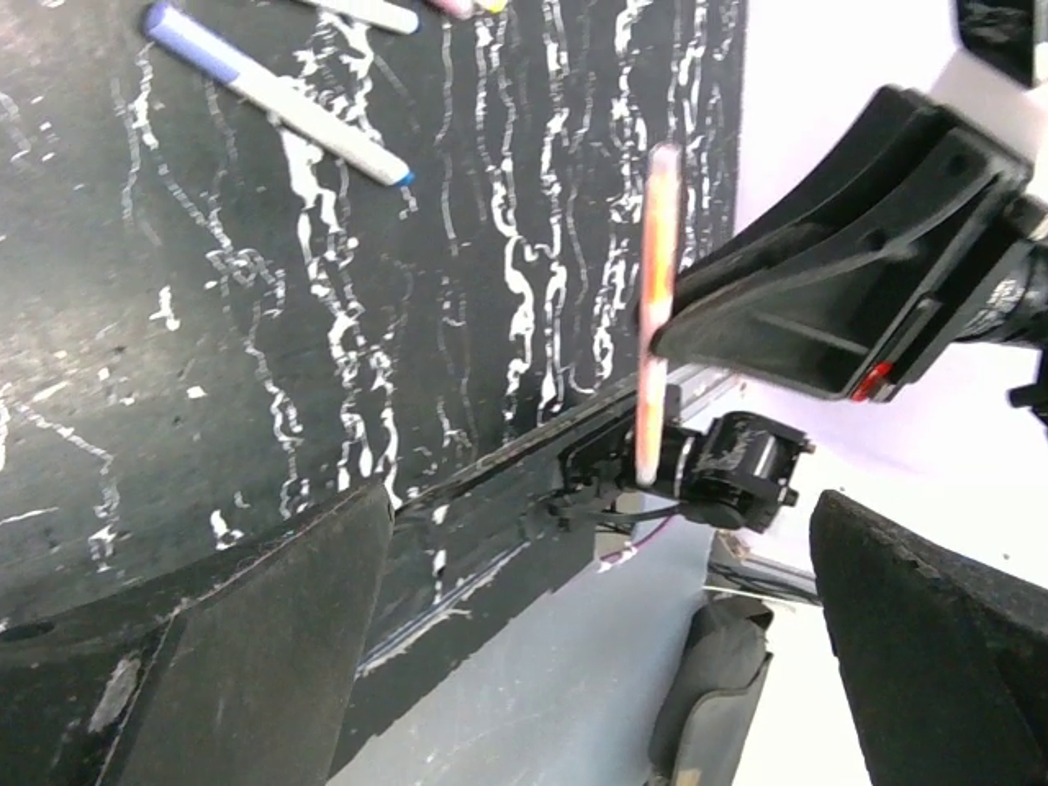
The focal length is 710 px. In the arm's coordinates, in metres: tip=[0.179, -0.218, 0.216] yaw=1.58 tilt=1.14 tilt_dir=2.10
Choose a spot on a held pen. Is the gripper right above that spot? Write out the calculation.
Held pen: at (654, 313)
Where the gripper would land: (80, 346)
Offset right in the picture ~ 0.098 m
Offset up in the picture ~ 0.008 m
Picture right, in the arm's axes = (cos(yaw), sin(yaw)) = (cos(1.58), sin(1.58)) = (-0.009, 1.000)
Picture up, in the arm's axes = (-sin(yaw), cos(yaw)) = (-1.000, -0.009)
Move = offset right * picture right + offset up * picture up = 0.098 * (-0.009, 1.000) + 0.008 * (-1.000, -0.009) = (-0.009, 0.098) m
Goal = tip + move = (0.179, -0.218) + (-0.009, 0.098) = (0.170, -0.120) m
Distance to move = sqrt((-0.009)**2 + 0.098**2) = 0.098 m
Lined up (within 0.02 m)? 0.098 >= 0.02, so no
